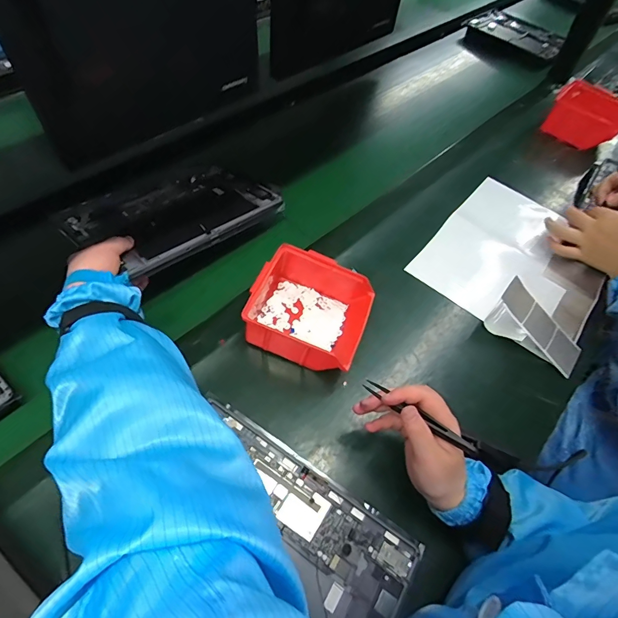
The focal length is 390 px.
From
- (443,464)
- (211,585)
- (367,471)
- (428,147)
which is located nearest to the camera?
(211,585)

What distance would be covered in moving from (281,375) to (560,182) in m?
0.635

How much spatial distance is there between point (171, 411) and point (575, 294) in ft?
1.925

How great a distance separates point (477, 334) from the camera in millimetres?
528

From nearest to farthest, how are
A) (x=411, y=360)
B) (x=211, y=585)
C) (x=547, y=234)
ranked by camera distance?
(x=211, y=585) → (x=411, y=360) → (x=547, y=234)

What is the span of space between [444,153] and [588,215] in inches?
10.26

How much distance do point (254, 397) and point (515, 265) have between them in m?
0.438

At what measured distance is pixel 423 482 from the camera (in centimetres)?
34.9

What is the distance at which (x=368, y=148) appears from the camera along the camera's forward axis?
874mm

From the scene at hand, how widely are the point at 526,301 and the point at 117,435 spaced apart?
1.655 feet

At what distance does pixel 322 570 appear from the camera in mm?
349

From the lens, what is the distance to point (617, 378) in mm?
526

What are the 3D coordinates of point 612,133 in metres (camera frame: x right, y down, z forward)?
(0.579, -0.335, 0.750)

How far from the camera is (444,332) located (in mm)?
528

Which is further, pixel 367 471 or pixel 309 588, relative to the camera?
pixel 367 471

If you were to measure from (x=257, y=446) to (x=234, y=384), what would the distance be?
0.281ft

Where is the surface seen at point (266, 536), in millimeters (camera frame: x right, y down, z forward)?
(-24, 131, 225)

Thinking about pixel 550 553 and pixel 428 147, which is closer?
pixel 550 553

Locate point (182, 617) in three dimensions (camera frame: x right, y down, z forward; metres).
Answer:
(-0.052, 0.127, 0.162)

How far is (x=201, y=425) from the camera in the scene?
0.285 metres

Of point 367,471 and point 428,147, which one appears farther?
point 428,147

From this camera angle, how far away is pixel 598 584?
21.1 cm

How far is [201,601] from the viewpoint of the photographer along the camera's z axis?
0.167 meters
